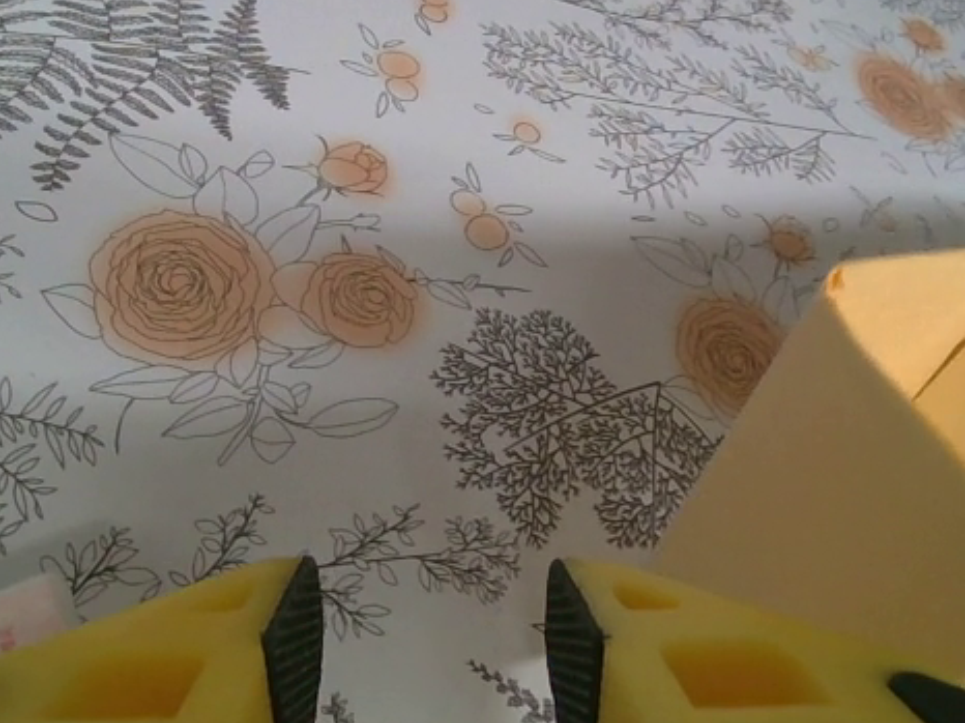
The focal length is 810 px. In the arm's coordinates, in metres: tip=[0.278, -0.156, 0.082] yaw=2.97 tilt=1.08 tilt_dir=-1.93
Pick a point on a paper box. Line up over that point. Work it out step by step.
Paper box: at (885, 500)
Spot straight below the gripper: (316, 685)
Offset right in the picture ≈ 0.046 m
Offset up in the picture ≈ 0.008 m
Picture right, in the arm's axes = (cos(yaw), sin(yaw)) = (cos(2.97), sin(2.97)) = (-0.985, 0.171)
Picture up, in the arm's axes = (-sin(yaw), cos(yaw)) = (-0.171, -0.985)
Move = offset right · picture right + offset up · picture up = 0.046 · (-0.985, 0.171) + 0.008 · (-0.171, -0.985) = (-0.047, 0.000) m
Target = tip + move = (0.278, -0.156) + (-0.047, 0.000) = (0.231, -0.156) m
Distance to move = √((-0.047)² + 0.000²) = 0.047 m
Lined up to begin with (within 0.02 m)? 0.047 ≥ 0.02, so no
